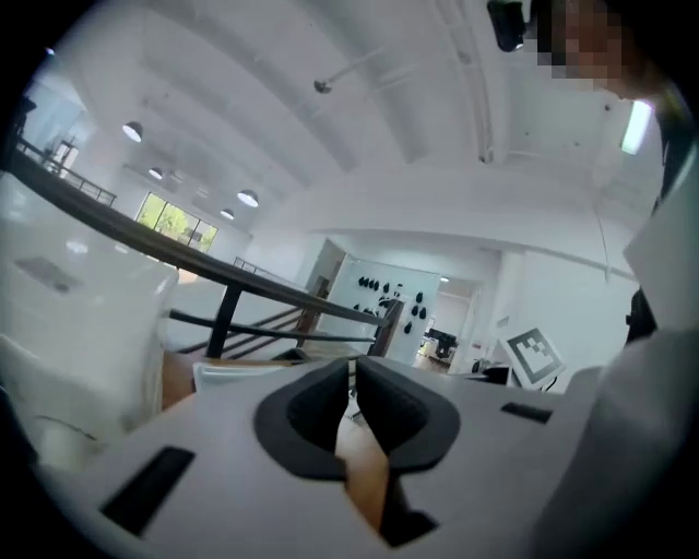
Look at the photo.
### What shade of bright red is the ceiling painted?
The ceiling is white, not red.

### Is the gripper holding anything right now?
No, there doesn't appear to be anything held between its black fingers.

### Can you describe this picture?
A fisheye view past a black two-fingered gripper shows a bright white room with a dark railing, hanging lamps, a panel with black objects mounted on it, and a person partly visible at the upper right.

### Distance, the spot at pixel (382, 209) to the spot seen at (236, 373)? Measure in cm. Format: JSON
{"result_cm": 253}

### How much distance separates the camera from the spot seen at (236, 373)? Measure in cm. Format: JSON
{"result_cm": 38}

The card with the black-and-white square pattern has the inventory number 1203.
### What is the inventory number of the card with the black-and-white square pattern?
The card's inventory number is 1203.

